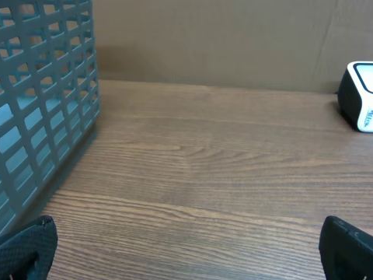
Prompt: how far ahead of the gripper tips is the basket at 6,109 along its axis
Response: 0.138 metres.

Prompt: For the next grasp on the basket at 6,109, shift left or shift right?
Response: Left.

